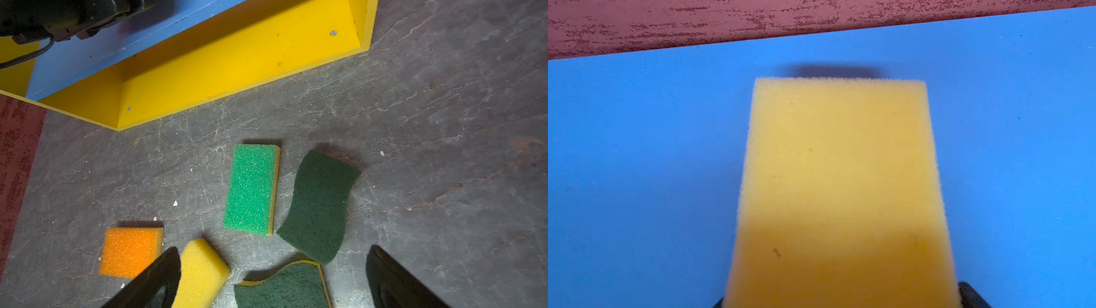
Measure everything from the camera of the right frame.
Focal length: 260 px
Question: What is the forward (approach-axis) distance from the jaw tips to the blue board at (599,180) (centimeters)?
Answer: 4 centimetres

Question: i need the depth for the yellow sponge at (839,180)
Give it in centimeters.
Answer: 9 centimetres

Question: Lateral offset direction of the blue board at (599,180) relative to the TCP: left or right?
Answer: left

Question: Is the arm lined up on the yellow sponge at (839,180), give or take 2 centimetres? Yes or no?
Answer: no

